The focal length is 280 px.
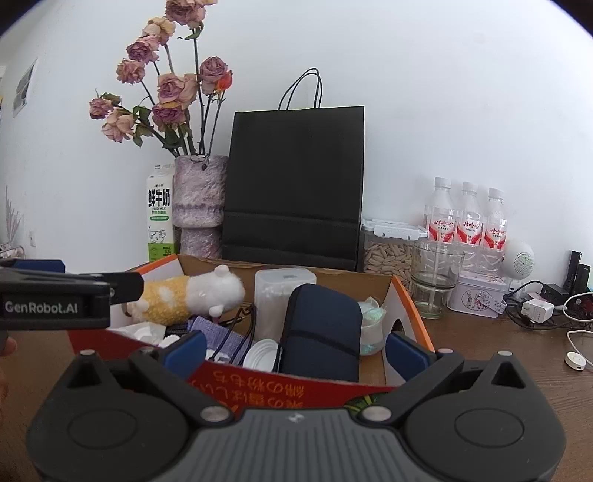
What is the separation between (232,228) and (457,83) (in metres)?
0.58

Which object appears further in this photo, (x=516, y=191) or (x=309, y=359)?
(x=516, y=191)

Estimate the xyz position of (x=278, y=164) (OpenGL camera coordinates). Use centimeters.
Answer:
(-3.3, 18.4, -46.4)

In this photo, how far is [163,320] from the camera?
0.27m

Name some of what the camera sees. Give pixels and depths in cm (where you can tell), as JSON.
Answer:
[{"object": "seed jar", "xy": [389, 248], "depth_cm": 44.7}, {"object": "orange-edged cardboard box", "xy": [411, 308], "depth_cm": 25.0}, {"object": "dark blue pouch", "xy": [319, 330], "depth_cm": 22.4}, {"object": "clear plastic jar", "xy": [278, 297]}, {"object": "glass", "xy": [436, 278]}]

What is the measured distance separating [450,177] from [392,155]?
0.13m

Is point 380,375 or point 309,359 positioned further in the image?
point 380,375

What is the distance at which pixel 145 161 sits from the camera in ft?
2.16

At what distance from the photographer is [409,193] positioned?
51.4 centimetres

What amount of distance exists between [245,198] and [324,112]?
0.692 ft

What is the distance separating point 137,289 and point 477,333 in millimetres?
425

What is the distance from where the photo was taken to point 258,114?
0.46 m

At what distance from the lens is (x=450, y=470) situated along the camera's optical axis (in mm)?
34

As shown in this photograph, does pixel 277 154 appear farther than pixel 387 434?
Yes

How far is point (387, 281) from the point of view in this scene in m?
0.36

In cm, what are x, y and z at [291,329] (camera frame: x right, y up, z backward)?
(-0.5, -5.0, -22.3)

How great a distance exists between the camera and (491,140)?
43.0 centimetres

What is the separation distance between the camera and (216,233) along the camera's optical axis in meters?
0.56
